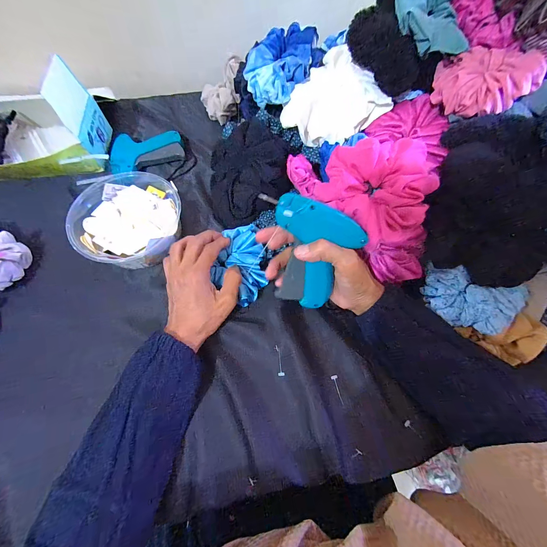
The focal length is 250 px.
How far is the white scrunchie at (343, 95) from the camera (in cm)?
34.7
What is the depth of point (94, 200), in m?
0.34
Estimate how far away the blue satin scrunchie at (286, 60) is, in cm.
36.9
